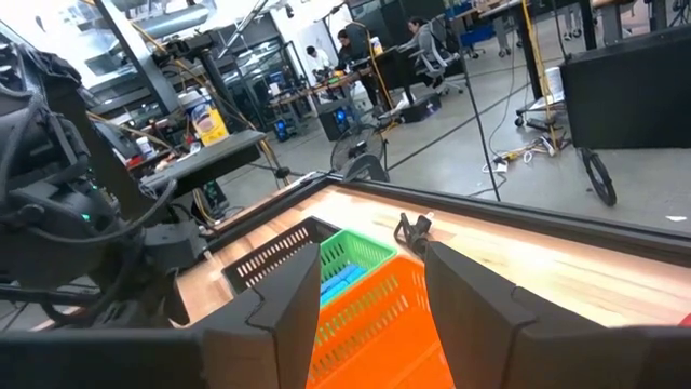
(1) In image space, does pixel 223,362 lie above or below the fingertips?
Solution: Below.
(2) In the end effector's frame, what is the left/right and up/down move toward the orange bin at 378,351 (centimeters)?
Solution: Right: 2.2 cm / down: 18.6 cm.
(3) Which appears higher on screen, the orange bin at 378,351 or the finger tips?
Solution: The finger tips.
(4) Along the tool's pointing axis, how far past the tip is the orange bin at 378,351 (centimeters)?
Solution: Around 15.0 cm.
